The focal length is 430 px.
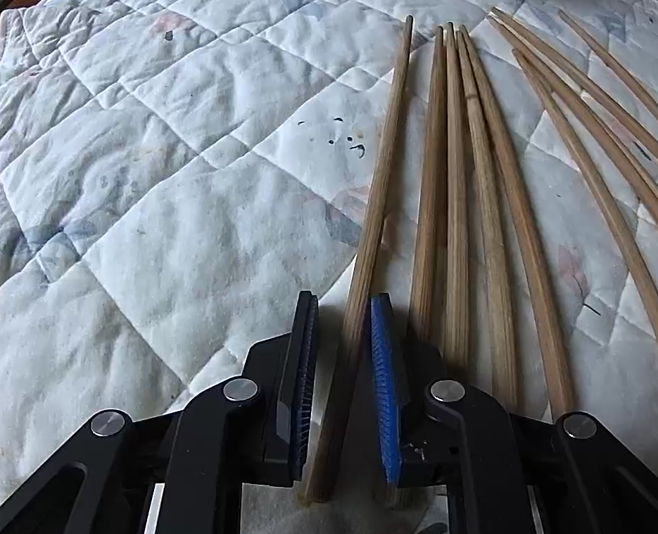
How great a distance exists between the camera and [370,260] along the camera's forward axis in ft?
0.454

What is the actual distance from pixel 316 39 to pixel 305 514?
21.7cm

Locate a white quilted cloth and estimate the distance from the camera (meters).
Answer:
(93, 164), 0.156 meters

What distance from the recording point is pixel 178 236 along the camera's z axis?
141mm

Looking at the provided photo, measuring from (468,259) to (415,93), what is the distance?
0.303ft

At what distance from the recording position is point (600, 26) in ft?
0.907

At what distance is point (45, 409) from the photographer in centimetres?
10.5

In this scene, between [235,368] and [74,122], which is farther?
[74,122]

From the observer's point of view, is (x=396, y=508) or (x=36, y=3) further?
(x=36, y=3)

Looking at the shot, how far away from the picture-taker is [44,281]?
0.417 feet

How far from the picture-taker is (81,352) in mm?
116

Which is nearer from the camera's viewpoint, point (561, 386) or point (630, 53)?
point (561, 386)

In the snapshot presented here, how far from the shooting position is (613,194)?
16.6 cm

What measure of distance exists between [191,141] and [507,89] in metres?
0.160

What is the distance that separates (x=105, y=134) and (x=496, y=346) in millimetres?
173

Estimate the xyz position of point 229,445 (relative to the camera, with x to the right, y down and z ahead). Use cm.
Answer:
(-1.7, 3.1, 6.8)

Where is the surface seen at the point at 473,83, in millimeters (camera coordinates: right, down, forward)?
(71, -88, 191)

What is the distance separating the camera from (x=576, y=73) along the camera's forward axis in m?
0.212
